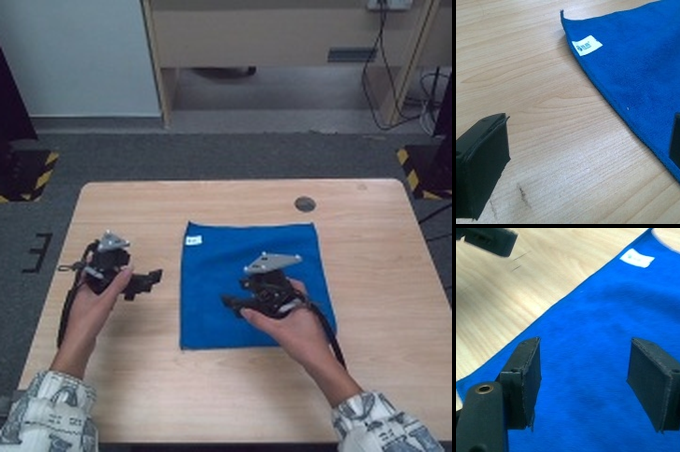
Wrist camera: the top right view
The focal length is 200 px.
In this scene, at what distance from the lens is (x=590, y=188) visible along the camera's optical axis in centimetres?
14.8

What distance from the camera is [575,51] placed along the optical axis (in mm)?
213

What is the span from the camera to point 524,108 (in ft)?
0.585

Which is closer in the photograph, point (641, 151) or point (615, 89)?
point (641, 151)

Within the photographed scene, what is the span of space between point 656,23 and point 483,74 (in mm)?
223

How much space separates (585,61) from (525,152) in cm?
11.3

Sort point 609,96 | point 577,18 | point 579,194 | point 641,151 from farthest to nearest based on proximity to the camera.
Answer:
point 577,18, point 609,96, point 641,151, point 579,194

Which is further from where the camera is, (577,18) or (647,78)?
(577,18)

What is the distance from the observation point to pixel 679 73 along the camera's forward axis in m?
0.218

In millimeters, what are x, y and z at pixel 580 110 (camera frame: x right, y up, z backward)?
(11, 1, -183)

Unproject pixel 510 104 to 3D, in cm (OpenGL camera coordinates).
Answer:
(-5.1, 0.7, -18.0)

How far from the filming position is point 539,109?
179 mm

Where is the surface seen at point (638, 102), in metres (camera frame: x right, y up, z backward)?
(0.067, 0.008, -0.191)

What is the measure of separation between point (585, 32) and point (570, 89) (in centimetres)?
8.3

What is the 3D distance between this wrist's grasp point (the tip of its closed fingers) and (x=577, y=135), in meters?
0.059

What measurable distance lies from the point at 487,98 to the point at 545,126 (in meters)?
0.059

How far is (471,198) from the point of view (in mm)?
67

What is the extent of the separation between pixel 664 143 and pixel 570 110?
8.6cm

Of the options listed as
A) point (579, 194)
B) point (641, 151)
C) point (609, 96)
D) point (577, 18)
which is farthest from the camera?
point (577, 18)

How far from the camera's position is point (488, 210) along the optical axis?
134 millimetres

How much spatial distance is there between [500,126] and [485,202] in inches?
1.19

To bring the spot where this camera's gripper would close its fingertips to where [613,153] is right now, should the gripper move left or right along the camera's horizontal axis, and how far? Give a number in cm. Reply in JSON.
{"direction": "right", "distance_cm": 2.7}

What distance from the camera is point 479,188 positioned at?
72 millimetres

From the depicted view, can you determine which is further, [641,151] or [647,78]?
[647,78]

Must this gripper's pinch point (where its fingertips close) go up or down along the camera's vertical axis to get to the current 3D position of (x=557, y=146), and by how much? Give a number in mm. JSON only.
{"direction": "down", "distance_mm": 22}

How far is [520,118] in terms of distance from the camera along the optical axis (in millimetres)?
173

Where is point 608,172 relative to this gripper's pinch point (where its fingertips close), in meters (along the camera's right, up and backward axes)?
(0.021, -0.040, -0.043)
